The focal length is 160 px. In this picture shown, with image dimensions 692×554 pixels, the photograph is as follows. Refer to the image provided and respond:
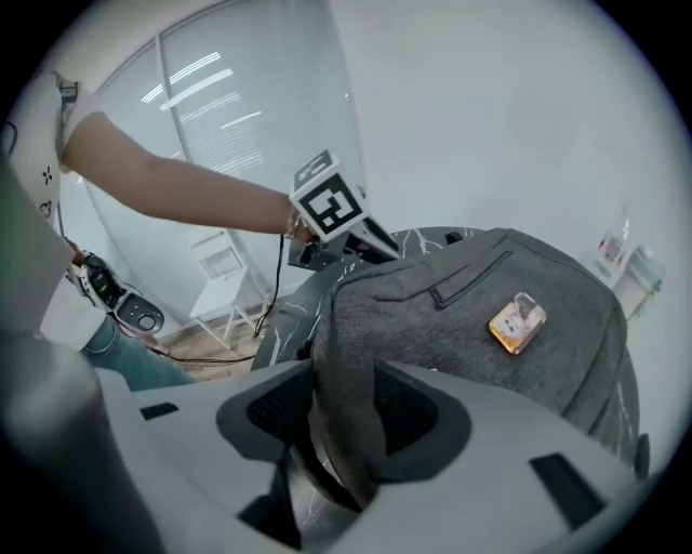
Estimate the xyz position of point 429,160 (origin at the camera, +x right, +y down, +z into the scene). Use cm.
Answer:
(46.3, -65.4, 72.0)

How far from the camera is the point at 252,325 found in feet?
3.542

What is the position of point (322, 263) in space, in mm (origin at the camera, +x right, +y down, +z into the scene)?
(-36, -26, 258)

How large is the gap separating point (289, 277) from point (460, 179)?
1.360 meters

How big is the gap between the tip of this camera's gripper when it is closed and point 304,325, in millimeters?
191

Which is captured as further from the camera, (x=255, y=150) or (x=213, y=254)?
(x=213, y=254)

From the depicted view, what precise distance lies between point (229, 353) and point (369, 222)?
1.428 meters

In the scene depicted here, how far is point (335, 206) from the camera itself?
0.165 m

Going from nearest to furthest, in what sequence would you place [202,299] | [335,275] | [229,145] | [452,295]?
1. [452,295]
2. [335,275]
3. [229,145]
4. [202,299]

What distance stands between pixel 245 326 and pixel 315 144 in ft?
4.757

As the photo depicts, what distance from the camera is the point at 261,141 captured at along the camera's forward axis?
72.0 cm

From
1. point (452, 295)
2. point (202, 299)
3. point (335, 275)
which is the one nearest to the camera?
point (452, 295)

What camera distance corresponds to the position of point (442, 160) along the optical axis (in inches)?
26.60

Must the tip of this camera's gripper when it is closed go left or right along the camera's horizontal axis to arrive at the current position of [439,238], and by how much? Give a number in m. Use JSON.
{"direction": "right", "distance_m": 0.269}

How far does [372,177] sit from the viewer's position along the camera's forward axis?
0.971m

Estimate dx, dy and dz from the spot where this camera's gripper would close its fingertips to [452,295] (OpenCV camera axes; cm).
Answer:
(13.0, -3.4, 6.1)

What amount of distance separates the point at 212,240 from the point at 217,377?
3.298 feet

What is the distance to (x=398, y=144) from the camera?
785 millimetres

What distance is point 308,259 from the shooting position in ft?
0.832

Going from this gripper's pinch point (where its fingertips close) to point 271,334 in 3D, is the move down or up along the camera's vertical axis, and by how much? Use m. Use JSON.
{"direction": "down", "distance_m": 0.050}

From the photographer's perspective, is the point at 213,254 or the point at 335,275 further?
the point at 213,254

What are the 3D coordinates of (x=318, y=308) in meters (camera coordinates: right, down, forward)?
(-0.051, 0.056, 0.305)

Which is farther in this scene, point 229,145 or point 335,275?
point 229,145

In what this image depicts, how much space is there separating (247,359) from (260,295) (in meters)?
0.535

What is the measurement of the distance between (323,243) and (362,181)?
104.9 centimetres

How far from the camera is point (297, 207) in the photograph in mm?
162

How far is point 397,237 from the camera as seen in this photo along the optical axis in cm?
45.1
